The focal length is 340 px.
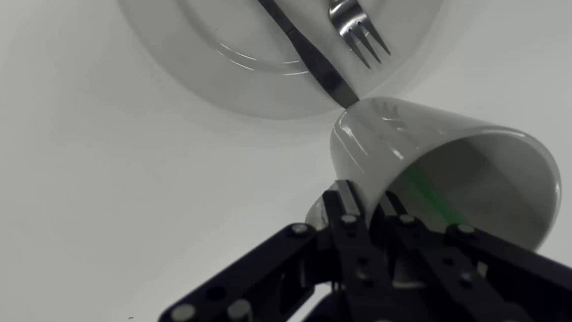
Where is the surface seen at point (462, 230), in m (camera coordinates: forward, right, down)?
(0.118, 0.061, 0.024)

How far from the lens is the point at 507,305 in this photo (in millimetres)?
77

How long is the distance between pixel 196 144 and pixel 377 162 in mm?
226

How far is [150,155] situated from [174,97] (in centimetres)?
6.7

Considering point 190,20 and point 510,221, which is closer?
point 510,221

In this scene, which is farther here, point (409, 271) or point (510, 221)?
point (510, 221)

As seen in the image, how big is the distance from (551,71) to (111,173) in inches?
16.66

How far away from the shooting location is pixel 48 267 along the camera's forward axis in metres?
0.41

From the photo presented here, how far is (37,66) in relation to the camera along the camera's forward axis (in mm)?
314

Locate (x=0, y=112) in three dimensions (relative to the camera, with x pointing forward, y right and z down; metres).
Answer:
(0.334, -0.274, -0.047)

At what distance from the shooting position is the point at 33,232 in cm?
39.3

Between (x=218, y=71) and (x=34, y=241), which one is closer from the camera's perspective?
(x=218, y=71)

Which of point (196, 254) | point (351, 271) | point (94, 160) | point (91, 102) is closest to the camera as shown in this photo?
point (351, 271)

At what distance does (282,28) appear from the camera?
0.28 metres

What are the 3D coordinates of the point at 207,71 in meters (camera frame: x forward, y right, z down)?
(0.293, -0.066, -0.076)

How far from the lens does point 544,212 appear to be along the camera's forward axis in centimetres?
16.0

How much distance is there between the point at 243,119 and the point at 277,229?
0.418 feet

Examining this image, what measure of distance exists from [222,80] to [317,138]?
102 mm

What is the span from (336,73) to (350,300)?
9.06 inches

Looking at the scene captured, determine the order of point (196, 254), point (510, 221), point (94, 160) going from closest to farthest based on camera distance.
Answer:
1. point (510, 221)
2. point (94, 160)
3. point (196, 254)

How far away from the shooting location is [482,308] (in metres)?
0.08

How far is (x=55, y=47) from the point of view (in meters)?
0.31

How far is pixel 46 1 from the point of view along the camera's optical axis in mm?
291
